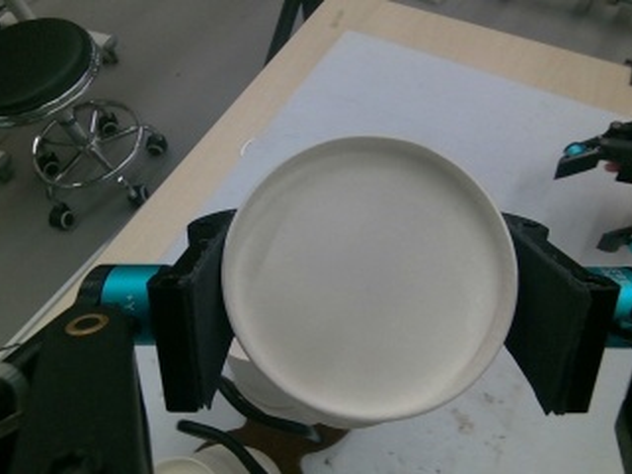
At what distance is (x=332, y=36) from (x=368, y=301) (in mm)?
607

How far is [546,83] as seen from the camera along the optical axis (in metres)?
0.542

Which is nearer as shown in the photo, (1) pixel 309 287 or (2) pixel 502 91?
(1) pixel 309 287

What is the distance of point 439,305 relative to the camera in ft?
0.277

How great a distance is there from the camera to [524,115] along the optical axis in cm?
50.7

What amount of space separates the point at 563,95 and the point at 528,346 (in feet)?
1.824

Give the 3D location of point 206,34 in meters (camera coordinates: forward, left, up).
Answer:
(1.617, 0.412, 0.764)

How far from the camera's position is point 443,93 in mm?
533

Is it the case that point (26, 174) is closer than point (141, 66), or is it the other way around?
point (26, 174)

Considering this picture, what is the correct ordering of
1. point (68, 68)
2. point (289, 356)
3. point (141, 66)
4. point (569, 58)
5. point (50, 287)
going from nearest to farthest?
point (289, 356), point (569, 58), point (68, 68), point (50, 287), point (141, 66)

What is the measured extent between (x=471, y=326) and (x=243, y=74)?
155.8cm

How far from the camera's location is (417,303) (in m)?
0.085

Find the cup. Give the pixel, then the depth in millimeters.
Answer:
(370,275), 86 millimeters

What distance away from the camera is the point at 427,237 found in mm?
87

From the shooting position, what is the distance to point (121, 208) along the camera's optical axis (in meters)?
1.272

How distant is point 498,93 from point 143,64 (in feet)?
4.650

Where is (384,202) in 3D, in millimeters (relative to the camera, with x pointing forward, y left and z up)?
(88, -14, 7)

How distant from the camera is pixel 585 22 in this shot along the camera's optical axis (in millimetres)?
1351
